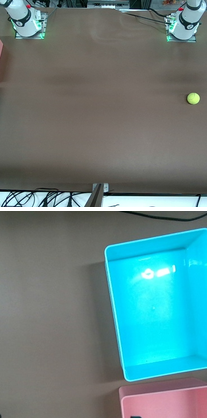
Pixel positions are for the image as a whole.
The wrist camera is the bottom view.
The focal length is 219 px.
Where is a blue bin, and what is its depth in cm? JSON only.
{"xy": [162, 302], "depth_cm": 59.5}
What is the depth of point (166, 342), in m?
0.608
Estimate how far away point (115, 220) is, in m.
0.570
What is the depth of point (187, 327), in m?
0.601
